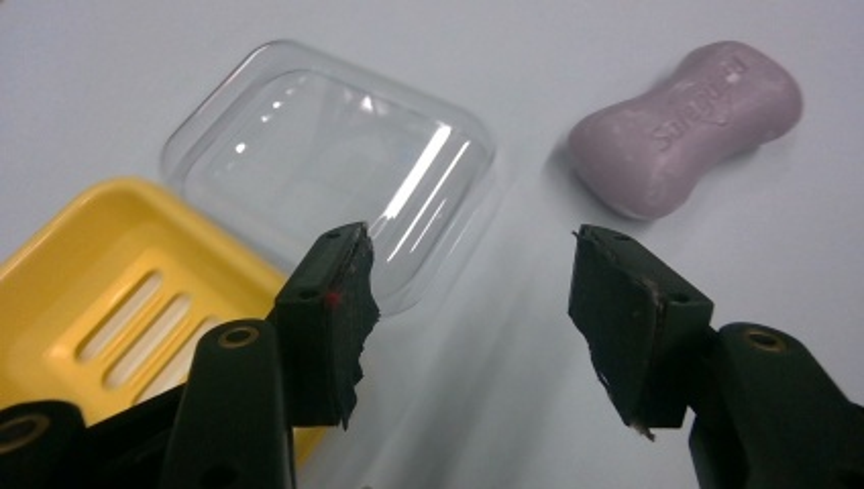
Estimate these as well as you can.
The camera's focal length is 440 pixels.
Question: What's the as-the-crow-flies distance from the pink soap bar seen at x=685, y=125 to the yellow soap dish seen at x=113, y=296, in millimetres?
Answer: approx. 228 mm

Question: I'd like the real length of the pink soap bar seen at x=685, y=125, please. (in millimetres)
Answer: approx. 87 mm

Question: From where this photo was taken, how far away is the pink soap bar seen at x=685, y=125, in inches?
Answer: approx. 6.3 in

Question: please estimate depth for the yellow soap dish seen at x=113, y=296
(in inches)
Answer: approx. 6.8 in

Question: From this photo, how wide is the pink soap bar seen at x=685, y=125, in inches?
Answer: approx. 1.5 in

